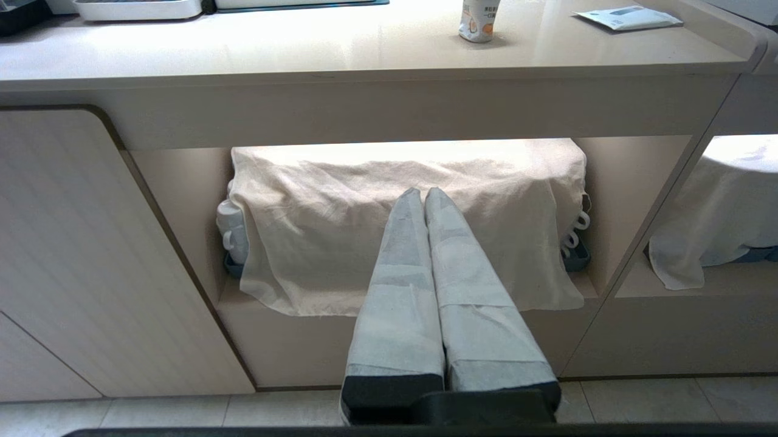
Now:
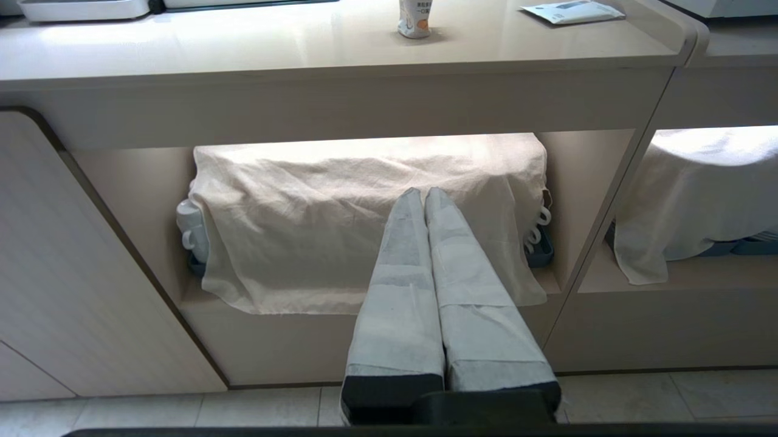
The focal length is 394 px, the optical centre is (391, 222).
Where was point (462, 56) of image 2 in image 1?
[531, 60]
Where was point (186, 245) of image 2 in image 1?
[226, 246]
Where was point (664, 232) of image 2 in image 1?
[702, 237]
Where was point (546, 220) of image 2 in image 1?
[584, 224]
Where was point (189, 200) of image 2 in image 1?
[230, 200]
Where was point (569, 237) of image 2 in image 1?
[610, 241]
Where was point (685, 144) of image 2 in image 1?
[727, 150]
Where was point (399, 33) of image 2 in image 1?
[461, 36]
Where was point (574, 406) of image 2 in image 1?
[601, 411]
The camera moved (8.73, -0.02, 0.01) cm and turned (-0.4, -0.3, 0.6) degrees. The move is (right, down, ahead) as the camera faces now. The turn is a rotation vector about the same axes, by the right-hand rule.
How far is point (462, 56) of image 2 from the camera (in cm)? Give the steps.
Same point in image 1: (531, 60)
Lens distortion: small
With the camera's turn undone = (531, 60) rotated by (0.4, 0.3, -0.6) degrees = (532, 55)
Parallax in x = 532 − 462 = 70 px
Pixels from centre = 532 − 391 = 141 px
Depth = (focal length × move right − pixels from centre × move ahead) ÷ parallax = (394 × 8.73 − 141 × 0.01) ÷ 70 = (3439.62 − 1.41) ÷ 70 = 3438.21 ÷ 70 = 49.1 cm
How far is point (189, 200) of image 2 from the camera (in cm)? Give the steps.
Same point in image 1: (230, 200)
Lens distortion: small
With the camera's turn undone = (230, 200) rotated by (0.4, 0.3, -0.6) degrees = (232, 199)
Parallax in x = 232 − 189 = 43 px
Pixels from centre = 232 − 391 = -159 px
Depth = (focal length × move right − pixels from centre × move ahead) ÷ parallax = (394 × 8.73 − (-159) × 0.01) ÷ 43 = (3439.62 − (-1.59)) ÷ 43 = 3441.21 ÷ 43 = 80.0 cm
